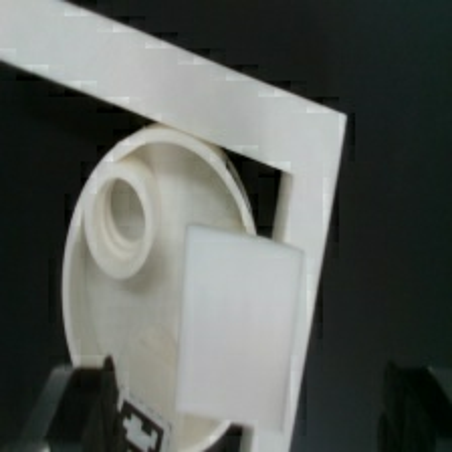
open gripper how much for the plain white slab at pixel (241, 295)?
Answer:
about 3.3 cm
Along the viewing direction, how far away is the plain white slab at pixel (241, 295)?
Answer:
about 9.4 cm
